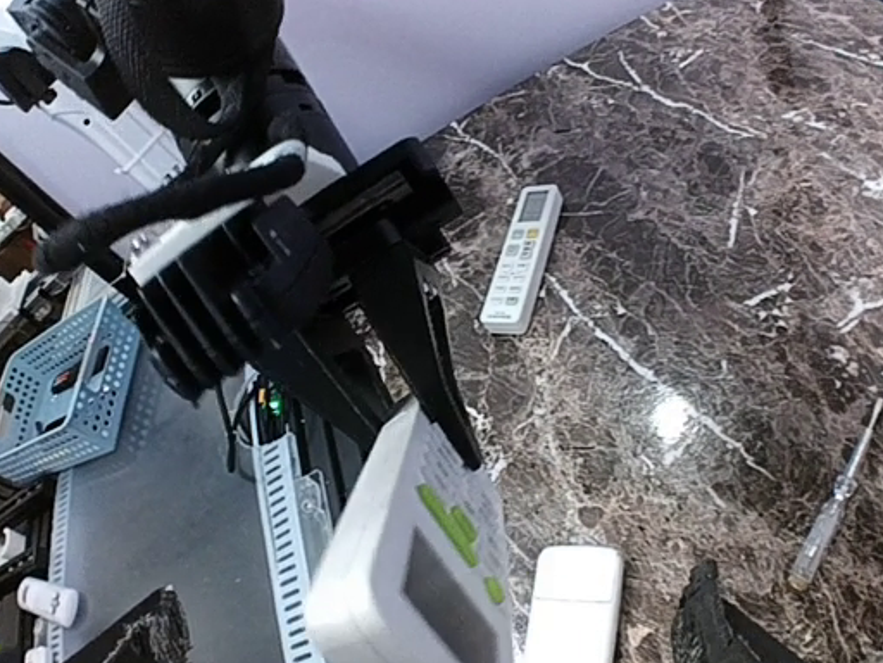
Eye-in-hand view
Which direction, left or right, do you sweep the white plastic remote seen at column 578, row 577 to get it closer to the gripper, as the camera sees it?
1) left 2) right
1)
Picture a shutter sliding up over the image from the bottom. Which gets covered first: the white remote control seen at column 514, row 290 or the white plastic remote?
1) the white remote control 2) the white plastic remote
2)
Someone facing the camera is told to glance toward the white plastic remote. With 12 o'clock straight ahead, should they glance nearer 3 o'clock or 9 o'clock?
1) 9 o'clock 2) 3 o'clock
1)
